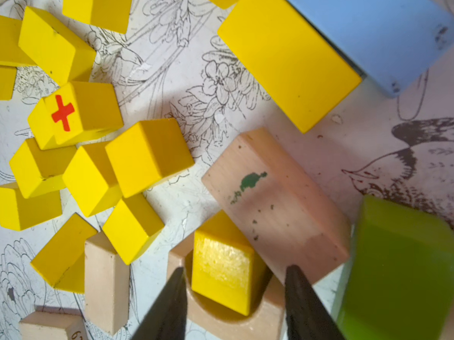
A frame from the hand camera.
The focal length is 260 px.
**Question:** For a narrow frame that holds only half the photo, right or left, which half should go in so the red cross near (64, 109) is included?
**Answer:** left

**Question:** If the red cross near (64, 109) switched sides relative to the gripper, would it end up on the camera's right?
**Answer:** yes

